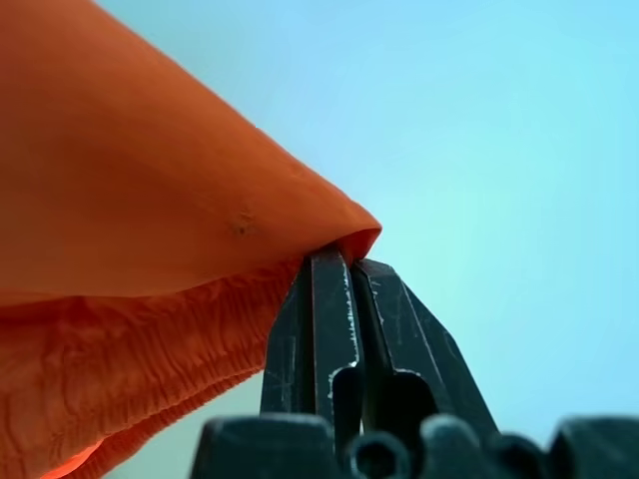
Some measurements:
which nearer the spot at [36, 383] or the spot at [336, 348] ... the spot at [336, 348]
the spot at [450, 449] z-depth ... 5.0cm
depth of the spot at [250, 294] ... 10.2cm
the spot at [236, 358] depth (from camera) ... 10.5cm
